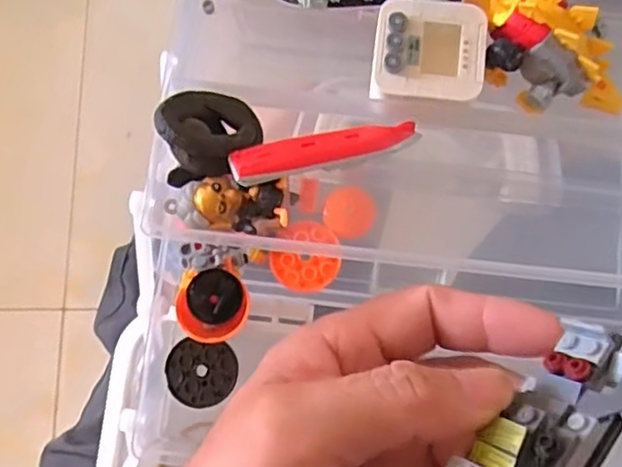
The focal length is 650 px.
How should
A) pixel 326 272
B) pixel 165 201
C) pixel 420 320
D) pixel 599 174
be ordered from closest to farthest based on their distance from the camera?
pixel 420 320, pixel 165 201, pixel 326 272, pixel 599 174

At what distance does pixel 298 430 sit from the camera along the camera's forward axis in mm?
177

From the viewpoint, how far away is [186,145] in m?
0.241

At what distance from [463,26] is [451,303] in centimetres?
10.6

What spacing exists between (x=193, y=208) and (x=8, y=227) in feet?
2.321

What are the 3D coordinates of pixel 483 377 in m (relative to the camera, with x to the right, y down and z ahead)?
(0.052, 0.043, 0.196)

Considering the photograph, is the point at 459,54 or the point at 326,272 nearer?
the point at 459,54

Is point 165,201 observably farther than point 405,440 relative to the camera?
Yes

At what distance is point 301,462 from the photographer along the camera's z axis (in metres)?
0.175

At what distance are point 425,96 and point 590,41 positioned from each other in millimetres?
65

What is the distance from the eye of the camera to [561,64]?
244 millimetres

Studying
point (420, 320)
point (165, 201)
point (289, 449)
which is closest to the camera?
point (289, 449)

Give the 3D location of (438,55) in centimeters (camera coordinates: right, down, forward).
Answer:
(4.9, -6.8, 24.8)

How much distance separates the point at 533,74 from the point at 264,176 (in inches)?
4.45

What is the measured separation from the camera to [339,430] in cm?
17.9

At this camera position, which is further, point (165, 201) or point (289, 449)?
point (165, 201)

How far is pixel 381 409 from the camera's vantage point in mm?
183

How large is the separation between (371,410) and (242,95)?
0.142m

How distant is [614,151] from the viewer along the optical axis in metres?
0.372

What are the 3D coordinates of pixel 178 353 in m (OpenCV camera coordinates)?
(-0.058, 0.052, 0.287)

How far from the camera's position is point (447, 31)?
9.85 inches

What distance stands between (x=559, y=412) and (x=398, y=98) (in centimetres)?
12.6

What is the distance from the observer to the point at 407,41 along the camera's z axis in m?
0.249
